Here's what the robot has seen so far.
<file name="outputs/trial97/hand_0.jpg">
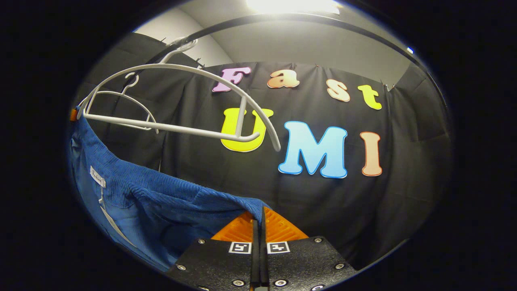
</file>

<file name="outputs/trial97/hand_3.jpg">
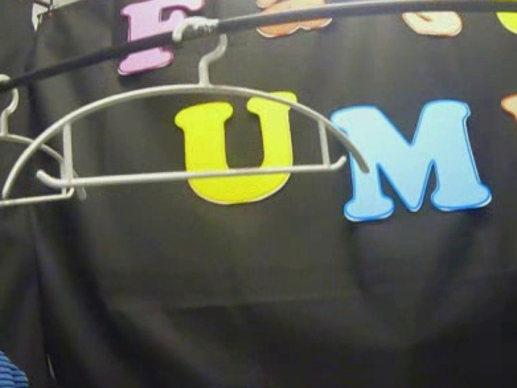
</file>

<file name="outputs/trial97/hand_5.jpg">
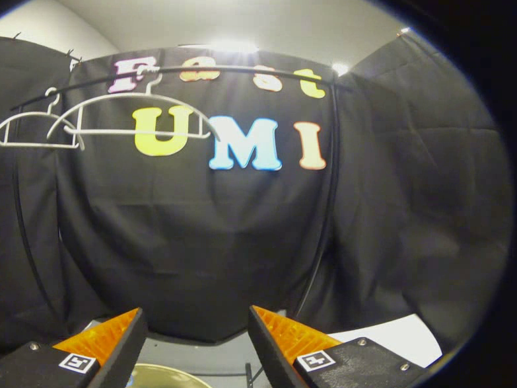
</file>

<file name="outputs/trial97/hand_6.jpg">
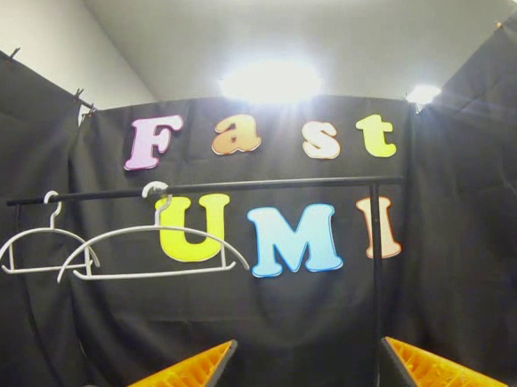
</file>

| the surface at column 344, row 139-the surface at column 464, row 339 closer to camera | The surface at column 464, row 339. |
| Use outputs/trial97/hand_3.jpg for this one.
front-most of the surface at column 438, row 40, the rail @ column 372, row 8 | The rail @ column 372, row 8. |
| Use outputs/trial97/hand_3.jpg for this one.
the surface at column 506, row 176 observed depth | 91 cm. |
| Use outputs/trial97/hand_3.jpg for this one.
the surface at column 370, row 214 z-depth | 96 cm. |
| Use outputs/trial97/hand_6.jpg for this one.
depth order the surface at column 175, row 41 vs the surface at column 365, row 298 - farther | The surface at column 175, row 41. |
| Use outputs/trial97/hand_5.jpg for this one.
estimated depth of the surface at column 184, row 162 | 96 cm. |
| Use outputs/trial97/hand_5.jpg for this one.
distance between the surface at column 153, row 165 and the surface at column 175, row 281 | 67 cm. |
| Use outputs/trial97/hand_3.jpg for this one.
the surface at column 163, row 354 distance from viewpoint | 99 cm. |
